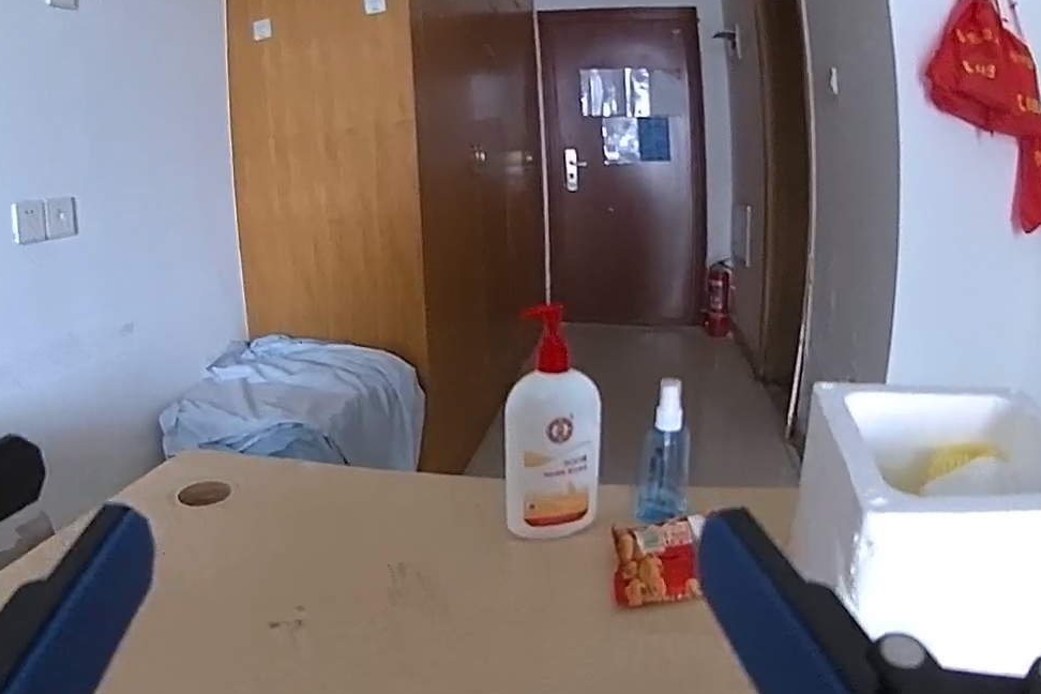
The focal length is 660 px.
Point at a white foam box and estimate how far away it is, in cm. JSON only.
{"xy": [959, 537], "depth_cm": 21.1}
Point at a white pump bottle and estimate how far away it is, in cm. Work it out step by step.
Pixel: (552, 451)
Edge pixels: (503, 421), (601, 421)
Size in pixels = 601 - 503 = 98 px
Physical size ≈ 7.9 cm
Distance = focal length * physical size / size in pixels = 660 * 7.9 / 98 = 53.2 cm
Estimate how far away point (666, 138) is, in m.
3.76
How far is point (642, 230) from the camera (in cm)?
393.7
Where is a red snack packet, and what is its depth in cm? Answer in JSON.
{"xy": [655, 563], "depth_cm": 44.0}
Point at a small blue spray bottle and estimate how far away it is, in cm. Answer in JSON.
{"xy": [664, 462], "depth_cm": 51.6}
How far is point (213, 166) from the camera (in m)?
1.79
